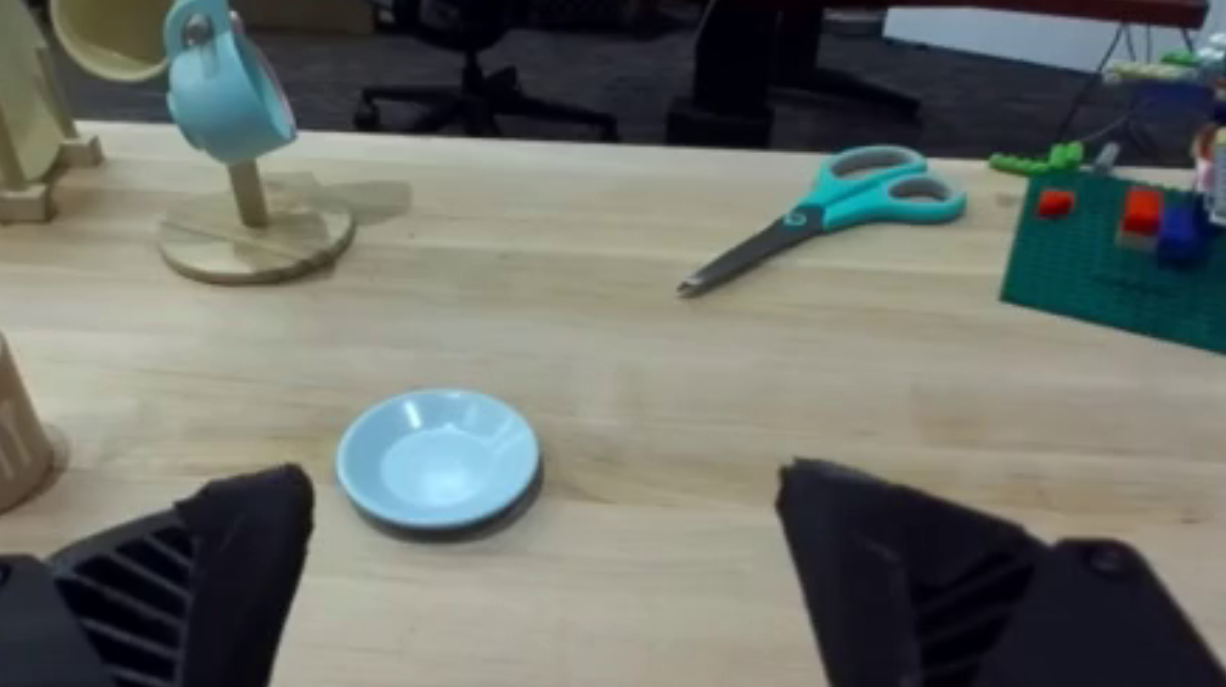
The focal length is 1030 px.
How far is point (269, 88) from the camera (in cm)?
47.0
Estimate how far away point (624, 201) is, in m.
0.587
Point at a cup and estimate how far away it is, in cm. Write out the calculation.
Pixel: (229, 105)
Endpoints: (168, 103), (261, 57)
Size in pixels = √((261 - 168)² + (103 - 57)²) = 104 px
Real size ≈ 4.7 cm
Distance = focal length × real size / size in pixels = 1030 × 4.7 / 104 = 46.5 cm
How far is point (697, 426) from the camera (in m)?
0.435
